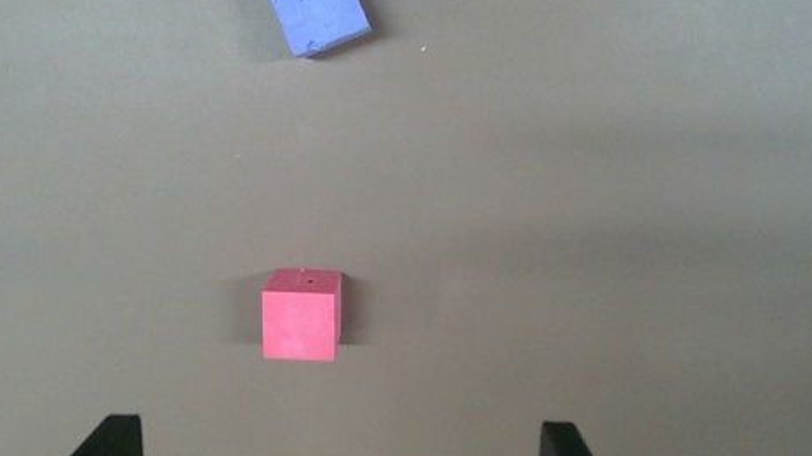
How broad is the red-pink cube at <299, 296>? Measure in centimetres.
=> Around 6.4 centimetres, I'd say.
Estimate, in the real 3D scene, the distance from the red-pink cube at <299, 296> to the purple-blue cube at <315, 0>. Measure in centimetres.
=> Close to 23.1 centimetres.
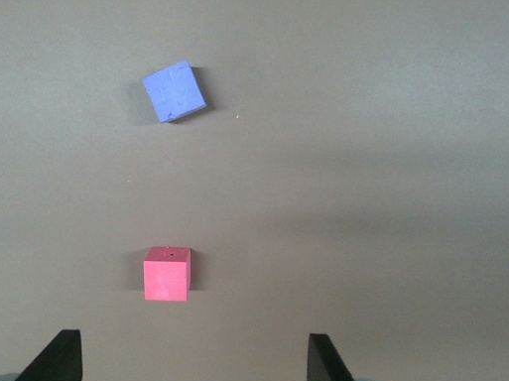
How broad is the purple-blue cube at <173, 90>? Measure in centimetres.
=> Around 6.1 centimetres, I'd say.
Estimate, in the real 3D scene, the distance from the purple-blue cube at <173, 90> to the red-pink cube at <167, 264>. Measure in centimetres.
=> Close to 23.0 centimetres.
